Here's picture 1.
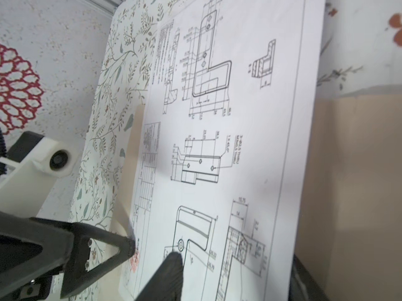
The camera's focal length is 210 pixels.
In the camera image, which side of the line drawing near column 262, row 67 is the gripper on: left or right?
left
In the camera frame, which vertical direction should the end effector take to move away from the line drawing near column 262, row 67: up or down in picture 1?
down
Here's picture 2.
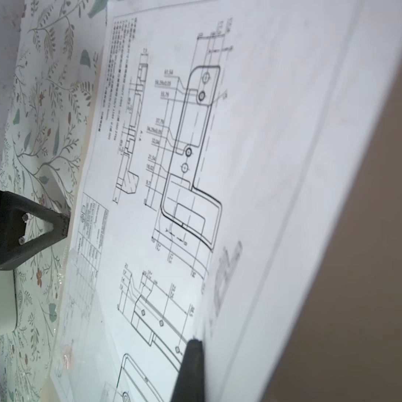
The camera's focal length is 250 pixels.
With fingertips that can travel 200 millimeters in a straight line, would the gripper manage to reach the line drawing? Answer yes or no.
yes
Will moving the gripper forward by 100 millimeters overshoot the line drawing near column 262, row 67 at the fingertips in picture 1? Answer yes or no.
yes
